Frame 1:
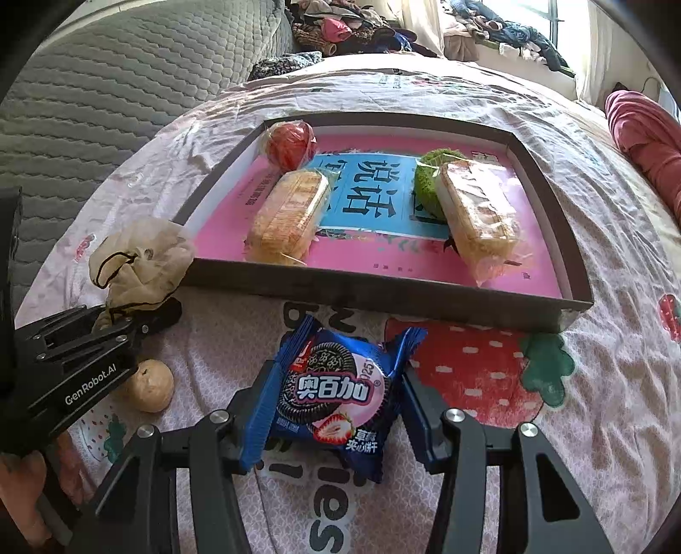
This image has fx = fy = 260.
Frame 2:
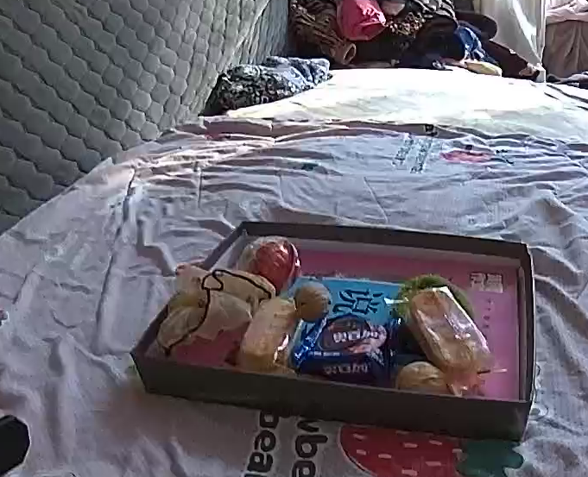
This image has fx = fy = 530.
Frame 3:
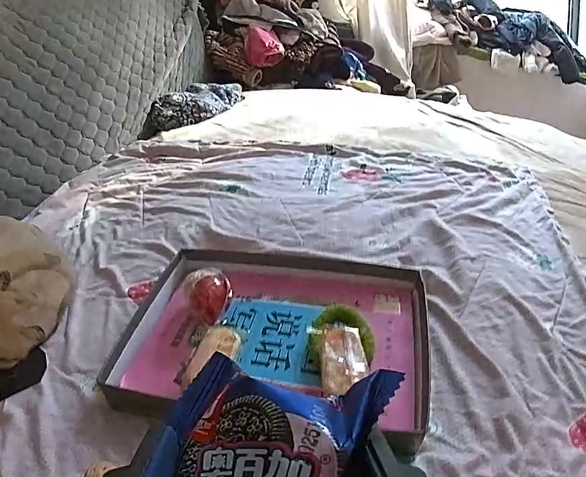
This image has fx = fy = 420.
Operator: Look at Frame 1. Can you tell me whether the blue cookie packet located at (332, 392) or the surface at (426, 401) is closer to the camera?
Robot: The surface at (426, 401).
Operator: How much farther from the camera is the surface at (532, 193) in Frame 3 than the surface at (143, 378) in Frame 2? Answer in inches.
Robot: 13.3 inches.
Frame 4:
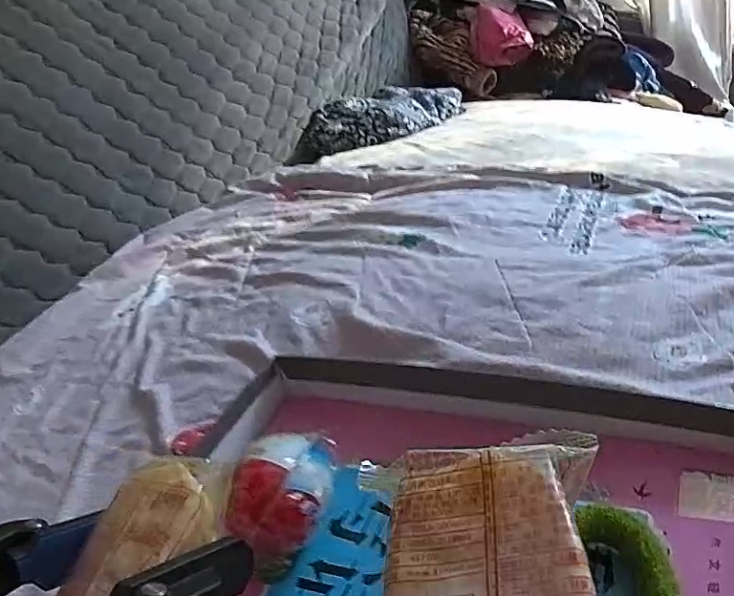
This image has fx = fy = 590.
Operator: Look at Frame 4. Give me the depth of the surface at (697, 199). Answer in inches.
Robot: 24.1 inches.
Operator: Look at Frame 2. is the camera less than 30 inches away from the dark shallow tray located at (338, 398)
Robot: Yes.
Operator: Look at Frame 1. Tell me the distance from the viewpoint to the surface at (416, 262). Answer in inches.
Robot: 6.3 inches.
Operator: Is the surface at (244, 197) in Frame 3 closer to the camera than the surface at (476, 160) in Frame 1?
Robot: No.
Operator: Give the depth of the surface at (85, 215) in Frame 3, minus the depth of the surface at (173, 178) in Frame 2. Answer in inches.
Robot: -5.2 inches.
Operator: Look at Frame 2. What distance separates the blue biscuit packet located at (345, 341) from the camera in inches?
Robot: 15.2 inches.
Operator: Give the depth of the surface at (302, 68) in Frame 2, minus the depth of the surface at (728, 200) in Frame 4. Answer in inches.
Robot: 35.9 inches.
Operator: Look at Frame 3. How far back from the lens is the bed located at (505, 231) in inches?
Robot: 23.8 inches.
